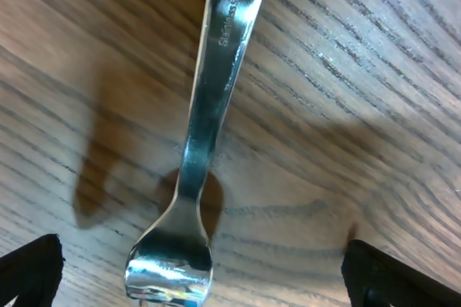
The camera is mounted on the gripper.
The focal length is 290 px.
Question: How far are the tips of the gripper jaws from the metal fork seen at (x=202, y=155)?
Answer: I'd put it at 0.034 meters.

